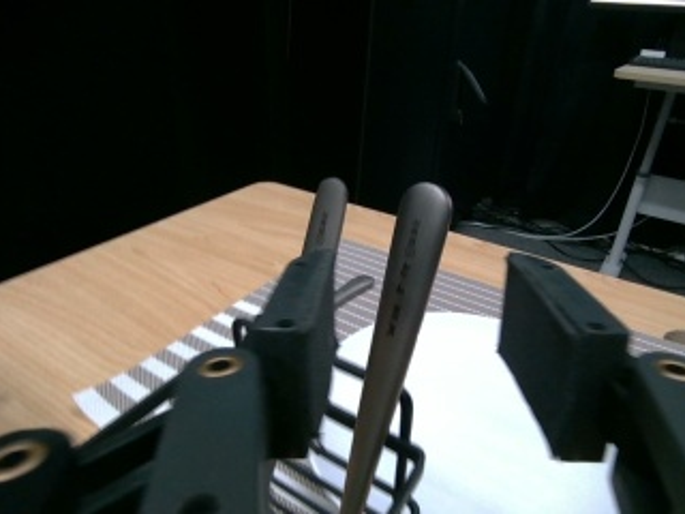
### I'd like to know which is nearer the camera: the spot at 549,76 or the upright utensil handle seen at 399,322.
upright utensil handle seen at 399,322

### How far away from the viewer does the spot at 37,300 sit? Report lengths in cm. Number only.
42.0

### depth from camera for the spot at 679,116
Report lengths in cm. Number only.
154.6

### does the spot at 433,121 exceed 300 centimeters in distance from the camera
Yes or no?
no

